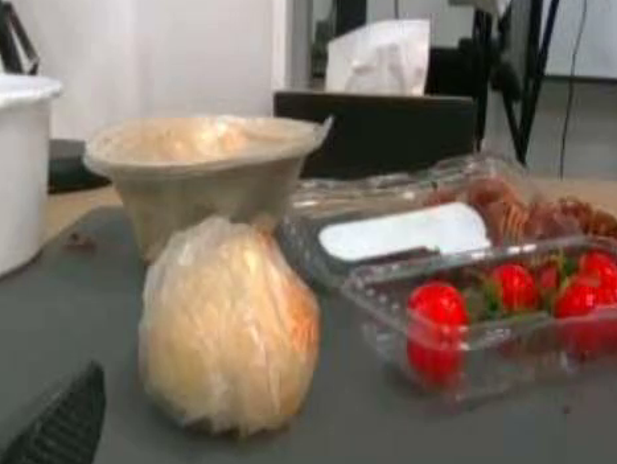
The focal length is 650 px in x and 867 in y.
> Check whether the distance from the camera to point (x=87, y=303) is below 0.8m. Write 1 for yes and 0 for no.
1
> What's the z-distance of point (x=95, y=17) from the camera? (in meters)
0.822m
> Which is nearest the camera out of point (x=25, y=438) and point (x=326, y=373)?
point (x=25, y=438)
